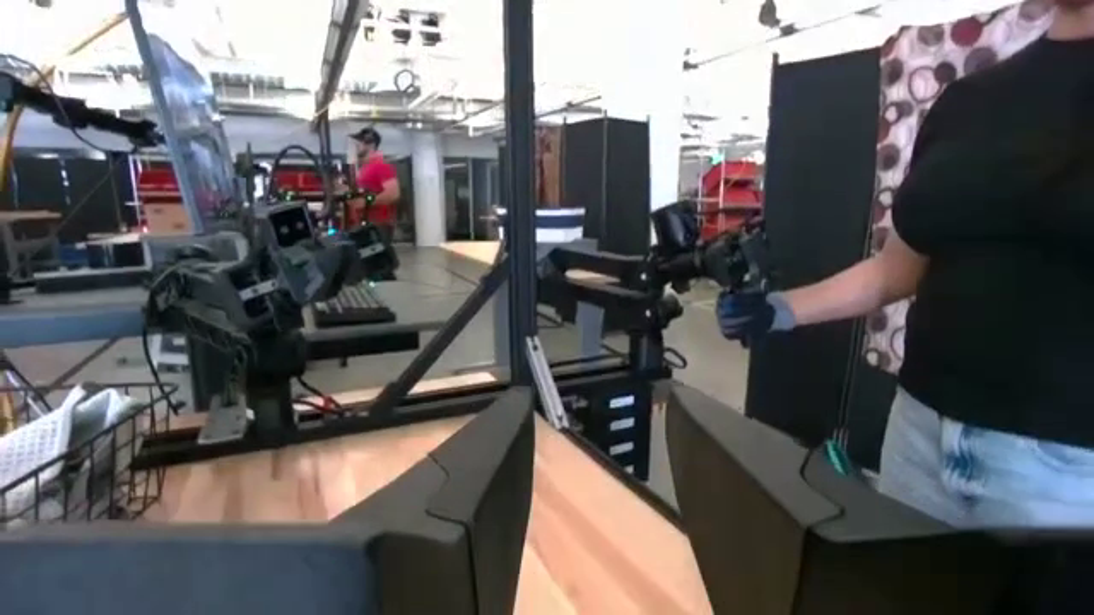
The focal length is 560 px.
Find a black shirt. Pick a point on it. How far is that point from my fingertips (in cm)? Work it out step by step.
Where the fingertips would meet: pixel (603, 409), depth ≈ 11.0 cm
Black shirt: pixel (994, 207), depth ≈ 59.3 cm
Ahead = object depth − fingertip depth = 59.3 − 11.0 = 48.3 cm
Right of the fingertips ≈ 46.9 cm
Down from the fingertips ≈ -13.3 cm
Total distance = √(ahead² + right² + down²) = √(48.3² + 46.9² + (-13.3)²) = 68.6 cm
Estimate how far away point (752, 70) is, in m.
4.84
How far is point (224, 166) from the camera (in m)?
1.29
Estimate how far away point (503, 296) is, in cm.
88.4
